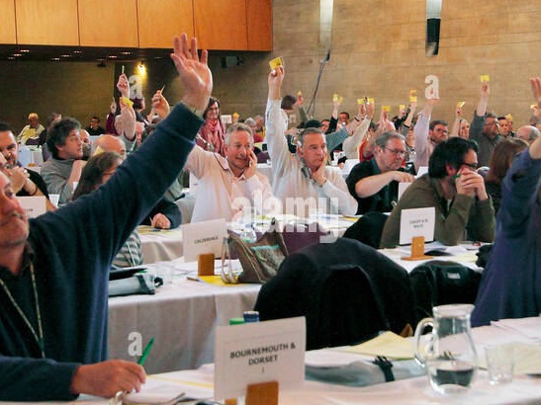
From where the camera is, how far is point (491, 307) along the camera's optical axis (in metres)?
3.86

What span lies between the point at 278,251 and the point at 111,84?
1921 centimetres

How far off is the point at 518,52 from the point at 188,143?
1286 cm

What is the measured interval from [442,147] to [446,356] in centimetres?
340

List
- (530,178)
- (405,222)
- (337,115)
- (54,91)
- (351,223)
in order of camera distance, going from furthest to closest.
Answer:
(54,91)
(337,115)
(351,223)
(405,222)
(530,178)

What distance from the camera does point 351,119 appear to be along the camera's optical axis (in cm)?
1733

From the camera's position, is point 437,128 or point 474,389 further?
point 437,128

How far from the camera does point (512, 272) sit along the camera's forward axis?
3.78 m

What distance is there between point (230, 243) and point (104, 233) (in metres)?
1.87

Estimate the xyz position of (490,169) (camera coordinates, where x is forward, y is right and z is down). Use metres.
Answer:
(6.13, 1.30, -0.19)

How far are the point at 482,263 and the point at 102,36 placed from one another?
49.0 ft

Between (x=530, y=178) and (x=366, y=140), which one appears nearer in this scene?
(x=530, y=178)

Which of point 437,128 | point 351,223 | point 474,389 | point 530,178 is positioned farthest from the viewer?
point 437,128

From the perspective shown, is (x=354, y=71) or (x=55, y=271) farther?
(x=354, y=71)

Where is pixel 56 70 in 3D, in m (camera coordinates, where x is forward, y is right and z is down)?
(22.85, -4.64, -2.86)

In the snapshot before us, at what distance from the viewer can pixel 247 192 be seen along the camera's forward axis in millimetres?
6889

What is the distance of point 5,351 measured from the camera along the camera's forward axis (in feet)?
8.75

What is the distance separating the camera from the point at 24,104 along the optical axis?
2241 centimetres

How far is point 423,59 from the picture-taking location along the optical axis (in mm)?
16770

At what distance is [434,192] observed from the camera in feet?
19.2

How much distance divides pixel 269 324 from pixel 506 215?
5.87 feet

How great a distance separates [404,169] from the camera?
28.2ft

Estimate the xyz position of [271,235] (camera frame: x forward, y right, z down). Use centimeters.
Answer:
(485, 0, 16)
